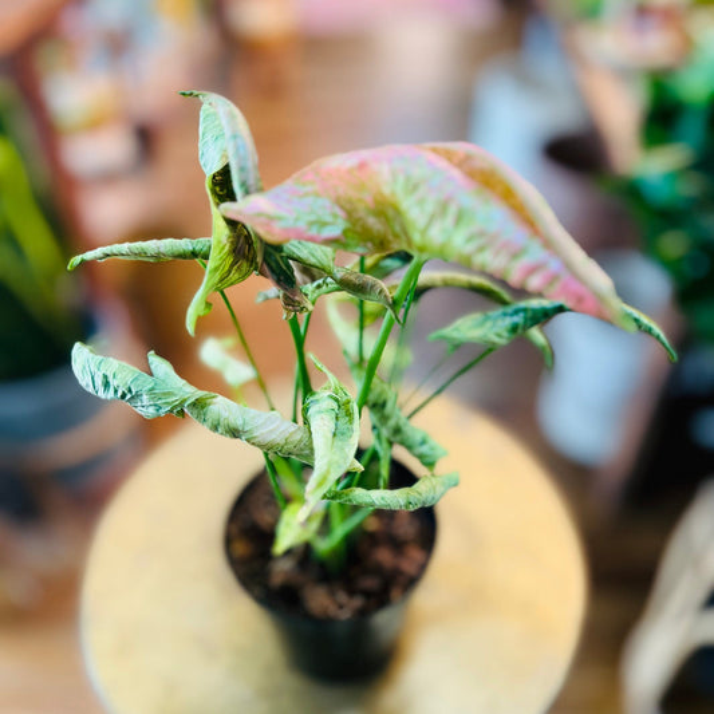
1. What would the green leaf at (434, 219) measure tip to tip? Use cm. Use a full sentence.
From one end to the other, the green leaf at (434, 219) is roughly 13.2 centimetres.
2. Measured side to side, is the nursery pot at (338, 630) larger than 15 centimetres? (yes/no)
No.
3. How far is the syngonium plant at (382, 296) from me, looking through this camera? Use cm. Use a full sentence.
From the viewpoint of this photo, the syngonium plant at (382, 296) is 40.5 centimetres away.
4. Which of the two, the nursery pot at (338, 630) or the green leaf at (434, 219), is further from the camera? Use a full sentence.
Of the nursery pot at (338, 630) and the green leaf at (434, 219), the more distant from the viewpoint is the nursery pot.
